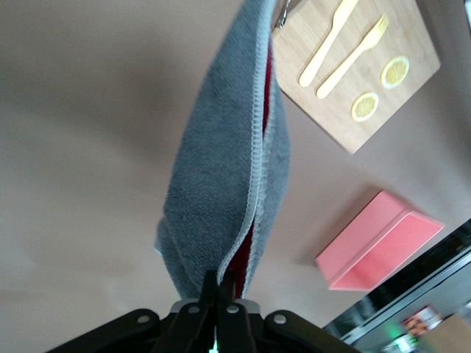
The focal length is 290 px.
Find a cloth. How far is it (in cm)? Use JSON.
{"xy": [228, 187], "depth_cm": 15.3}
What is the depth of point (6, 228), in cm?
47.0
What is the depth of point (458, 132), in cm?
72.8
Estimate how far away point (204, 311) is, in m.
0.118
